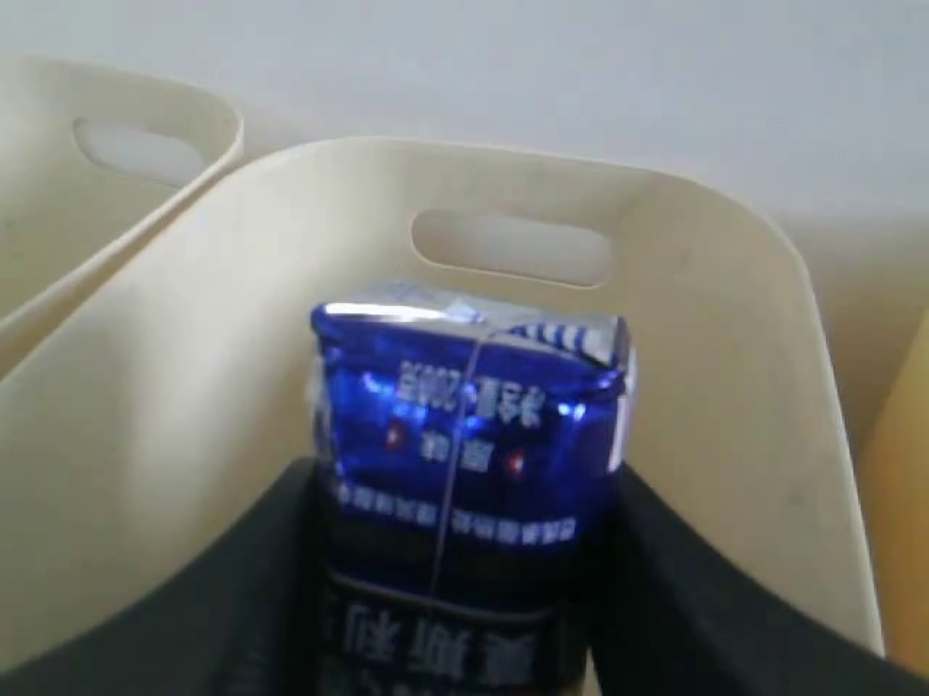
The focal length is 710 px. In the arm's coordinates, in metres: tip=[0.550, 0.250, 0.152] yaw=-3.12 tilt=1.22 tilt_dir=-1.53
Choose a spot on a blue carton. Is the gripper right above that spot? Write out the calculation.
Blue carton: pixel (465, 408)
Going straight down, the gripper lands at: (457, 507)
Gap right in the image ≈ 0.002 m
Gap up in the image ≈ -0.011 m (as if seen from straight overhead; perspective puts the point's pixel above the landing spot)
Image right, in the arm's axes = (cos(yaw), sin(yaw)) = (cos(-3.12), sin(-3.12)) = (-1.000, -0.022)
Image up, in the arm's axes = (-sin(yaw), cos(yaw)) = (0.022, -1.000)
Move = gap right * image right + gap up * image up = 0.002 * (-1.000, -0.022) + (-0.011) * (0.022, -1.000) = (-0.002, 0.011) m
Target = tip + move = (0.550, 0.250) + (-0.002, 0.011) = (0.548, 0.261) m
Length of the move = sqrt((-0.002)^2 + 0.011^2) = 0.011 m
Lined up (within 0.02 m)? 0.011 < 0.02, so yes
